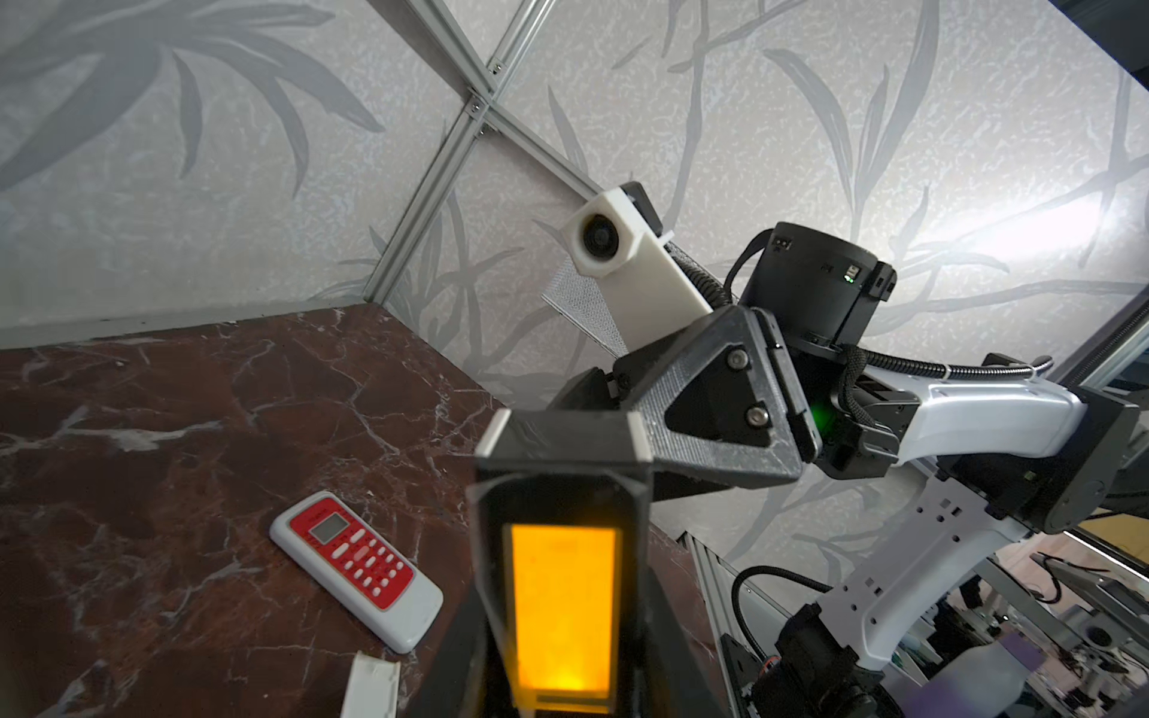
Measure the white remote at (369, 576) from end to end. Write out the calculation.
Real size ≈ 13.5 cm
Opposite edges: (291, 507), (427, 628)
Size in pixels = sqrt((427 - 291)^2 + (628 - 507)^2) = 182 px
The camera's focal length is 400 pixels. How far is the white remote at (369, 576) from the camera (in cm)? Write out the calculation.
Distance from the camera = focal length * real size / size in pixels = 400 * 13.5 / 182 = 29.7 cm
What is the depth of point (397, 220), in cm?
70.1
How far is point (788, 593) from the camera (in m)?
0.791
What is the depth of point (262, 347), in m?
0.442
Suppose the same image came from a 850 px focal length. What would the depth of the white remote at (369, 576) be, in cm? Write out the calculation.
Distance from the camera = focal length * real size / size in pixels = 850 * 13.5 / 182 = 63.0 cm
